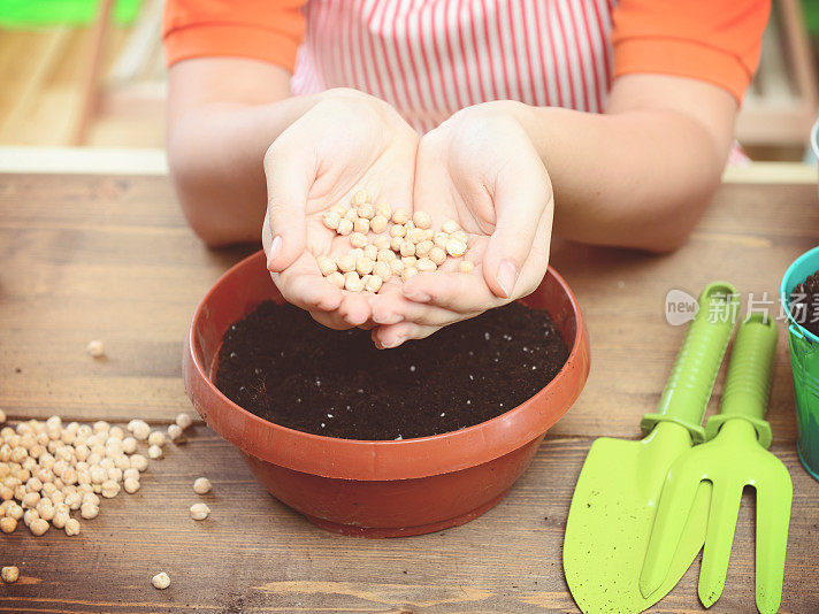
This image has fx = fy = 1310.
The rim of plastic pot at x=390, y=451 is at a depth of 74.8 cm.
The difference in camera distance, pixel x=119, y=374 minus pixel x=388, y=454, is 19.3 cm.
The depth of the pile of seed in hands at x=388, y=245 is 85.8 cm.
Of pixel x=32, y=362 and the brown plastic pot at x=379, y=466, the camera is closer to the brown plastic pot at x=379, y=466.
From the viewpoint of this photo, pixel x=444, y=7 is 112.6 cm away.
